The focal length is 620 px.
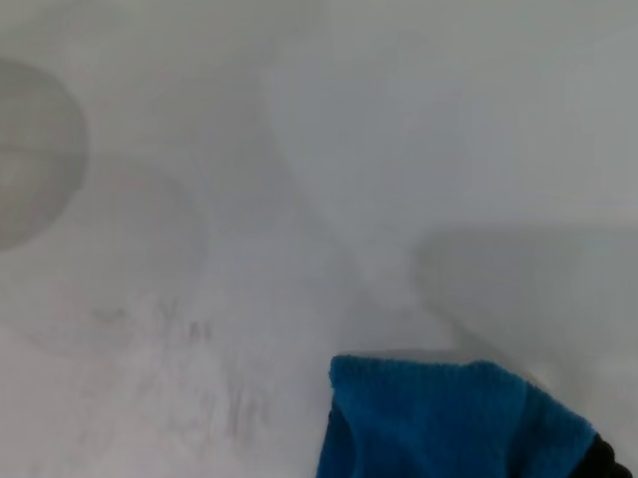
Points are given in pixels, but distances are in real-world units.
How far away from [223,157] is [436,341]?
10.6 cm

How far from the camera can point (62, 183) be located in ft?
0.758

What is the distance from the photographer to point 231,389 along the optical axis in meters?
0.218

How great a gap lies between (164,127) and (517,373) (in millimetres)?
162

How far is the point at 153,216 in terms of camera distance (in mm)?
231

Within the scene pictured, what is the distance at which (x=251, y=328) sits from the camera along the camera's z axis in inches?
8.84

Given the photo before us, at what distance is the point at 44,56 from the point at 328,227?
12.7 cm

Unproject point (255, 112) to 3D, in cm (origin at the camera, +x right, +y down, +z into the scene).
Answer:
(-2.5, -5.0, 24.7)

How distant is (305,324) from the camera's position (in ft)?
0.745

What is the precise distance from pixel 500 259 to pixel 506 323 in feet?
0.081

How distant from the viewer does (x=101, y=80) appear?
0.799 feet

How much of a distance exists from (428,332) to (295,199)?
71 millimetres

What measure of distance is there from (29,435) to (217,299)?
0.243ft

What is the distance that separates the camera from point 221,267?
22.9 cm

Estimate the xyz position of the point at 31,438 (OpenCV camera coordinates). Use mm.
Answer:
(-94, 65, 207)

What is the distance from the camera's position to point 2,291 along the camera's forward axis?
0.219 metres

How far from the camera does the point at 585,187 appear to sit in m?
0.254

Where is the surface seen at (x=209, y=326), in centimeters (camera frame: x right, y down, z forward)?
(-3.9, 3.1, 22.3)
